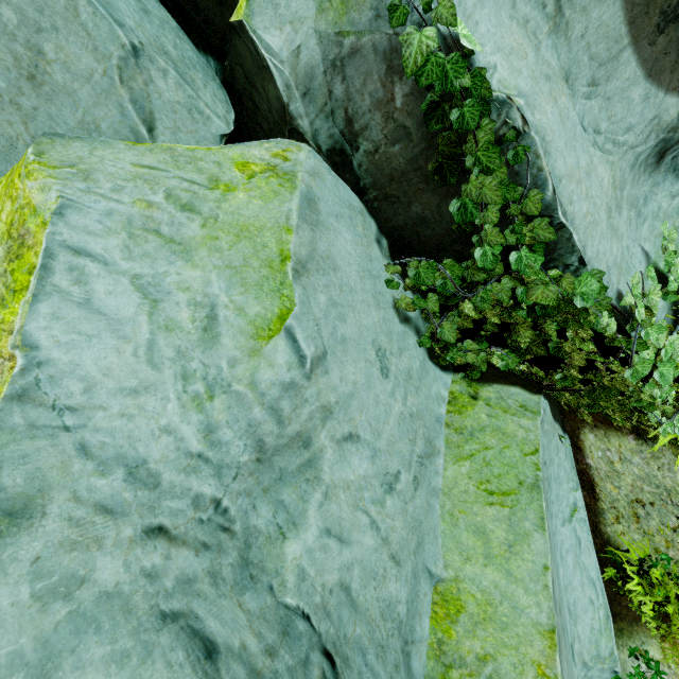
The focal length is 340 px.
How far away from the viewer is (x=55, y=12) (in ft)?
5.57

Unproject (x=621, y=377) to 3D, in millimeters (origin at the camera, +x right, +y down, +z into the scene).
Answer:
(2124, 284, 2561)

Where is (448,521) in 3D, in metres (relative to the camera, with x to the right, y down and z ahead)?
(0.77, 1.28, 2.39)

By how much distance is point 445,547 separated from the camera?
7.52ft

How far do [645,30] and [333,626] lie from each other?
3.80 meters

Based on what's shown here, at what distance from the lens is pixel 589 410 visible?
3.00 m

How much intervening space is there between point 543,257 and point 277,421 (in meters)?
1.96

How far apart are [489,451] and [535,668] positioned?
1253 mm

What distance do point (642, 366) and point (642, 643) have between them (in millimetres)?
2661

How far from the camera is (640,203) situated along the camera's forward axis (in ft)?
9.50

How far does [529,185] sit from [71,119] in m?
2.66

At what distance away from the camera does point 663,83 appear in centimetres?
235

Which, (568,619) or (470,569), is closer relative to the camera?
(470,569)

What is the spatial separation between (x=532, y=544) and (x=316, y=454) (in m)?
1.72

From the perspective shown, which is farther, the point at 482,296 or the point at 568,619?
the point at 568,619

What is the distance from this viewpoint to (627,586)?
3.04 meters

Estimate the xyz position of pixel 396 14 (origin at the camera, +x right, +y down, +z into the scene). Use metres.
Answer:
(0.26, -1.46, 1.53)

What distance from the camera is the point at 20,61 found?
1751 mm

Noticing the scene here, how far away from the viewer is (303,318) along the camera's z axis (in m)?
1.74

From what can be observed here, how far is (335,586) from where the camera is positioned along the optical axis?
1607mm

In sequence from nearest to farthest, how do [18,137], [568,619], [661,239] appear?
[18,137] → [568,619] → [661,239]

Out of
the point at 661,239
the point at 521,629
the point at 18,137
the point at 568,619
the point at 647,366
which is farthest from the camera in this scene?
the point at 661,239

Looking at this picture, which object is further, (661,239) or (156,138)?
(661,239)
